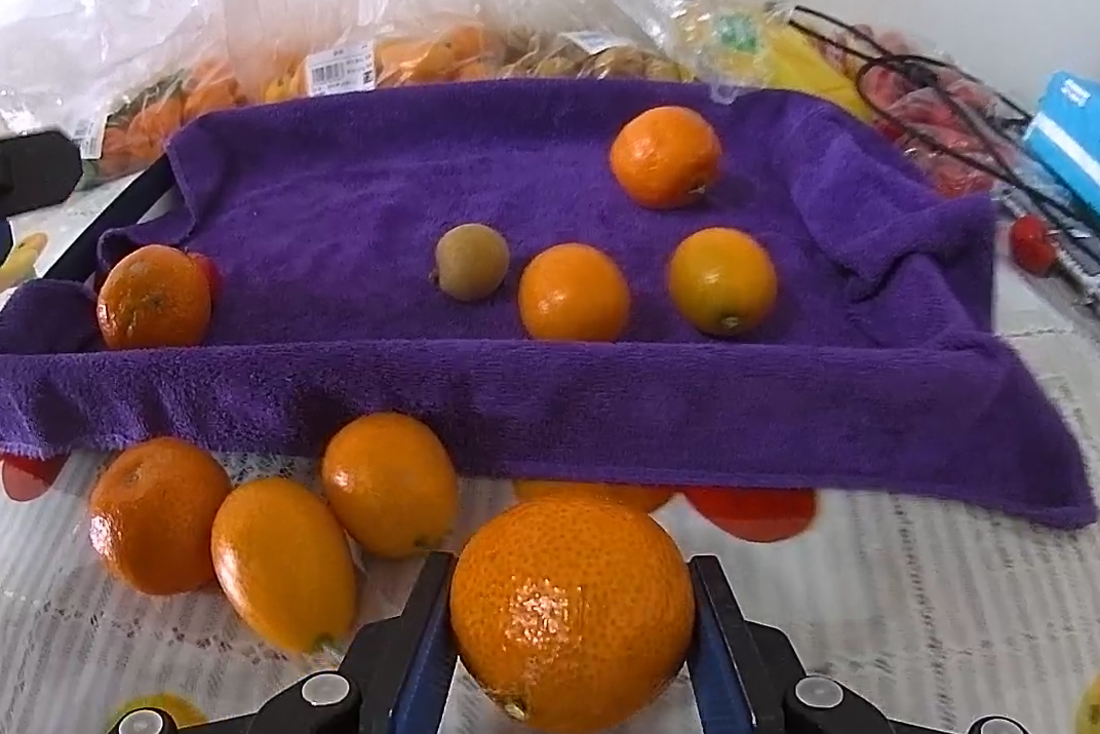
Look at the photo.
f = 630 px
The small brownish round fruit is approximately 0.025 m in width.
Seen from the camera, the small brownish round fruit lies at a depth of 0.198 m.
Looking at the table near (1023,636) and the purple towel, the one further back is the purple towel.
